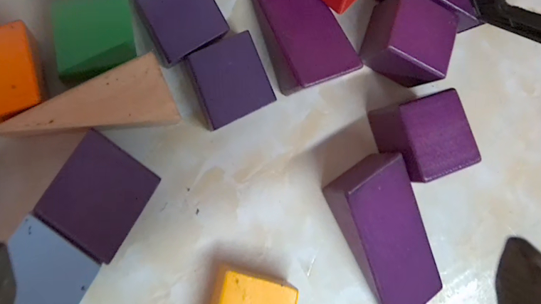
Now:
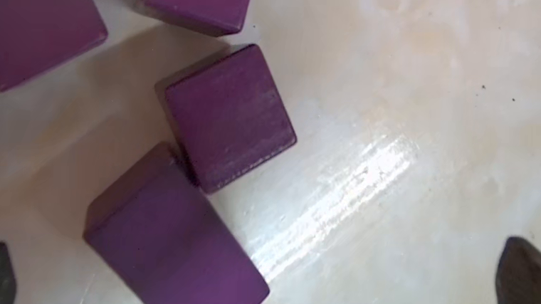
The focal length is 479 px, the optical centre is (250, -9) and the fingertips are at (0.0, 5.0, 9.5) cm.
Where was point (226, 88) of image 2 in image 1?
[436, 112]
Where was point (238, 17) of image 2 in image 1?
[444, 68]
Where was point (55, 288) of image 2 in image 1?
[298, 243]
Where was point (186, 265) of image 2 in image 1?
[397, 239]
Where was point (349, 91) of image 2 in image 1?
[498, 147]
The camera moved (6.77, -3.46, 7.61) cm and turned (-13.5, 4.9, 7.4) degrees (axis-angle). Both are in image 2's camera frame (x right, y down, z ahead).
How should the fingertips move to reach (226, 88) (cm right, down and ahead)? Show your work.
Match in image 1: (436, 112)
Lens distortion: small
Corrected for the turn = (436, 112) rotated by (13.5, -4.9, -7.4) degrees = (392, -26)
Parallax in x = 392 - 226 = 166 px
Pixels from centre = 392 - 250 = 142 px
Depth = (focal length * move right - pixels from centre * move ahead) / parallax = (479 * 6.77 - 142 * 7.61) / 166 = (3242.83 - 1080.62) / 166 = 2162.21 / 166 = 13.0 cm
Right of the camera = (x - centre x) * depth / focal length = (226 - 250) * 13.0 / 479 = -0.7 cm
Down from the camera = (y - centre y) * depth / focal length = (88 - (-9)) * 13.0 / 479 = 2.6 cm
From the fingertips = (right, down, depth) - fingertips = (-0.7, 2.6, 13.0) - (0.0, 5.0, 9.5) = (-0.7, -2.4, 3.5) cm
Between the fingers? no
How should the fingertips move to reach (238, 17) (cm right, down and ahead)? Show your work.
Match in image 1: (444, 68)
Lens distortion: small
Corrected for the turn = (444, 68) rotated by (13.5, -4.9, -7.4) degrees = (398, -68)
Parallax in x = 398 - 238 = 160 px
Pixels from centre = 398 - 250 = 148 px
Depth = (focal length * move right - pixels from centre * move ahead) / parallax = (479 * 6.77 - 148 * 7.61) / 160 = (3242.83 - 1126.28) / 160 = 2116.55 / 160 = 13.2 cm
Right of the camera = (x - centre x) * depth / focal length = (238 - 250) * 13.2 / 479 = -0.3 cm
Down from the camera = (y - centre y) * depth / focal length = (17 - (-9)) * 13.2 / 479 = 0.7 cm
From the fingertips = (right, down, depth) - fingertips = (-0.3, 0.7, 13.2) - (0.0, 5.0, 9.5) = (-0.3, -4.3, 3.7) cm
Between the fingers? no
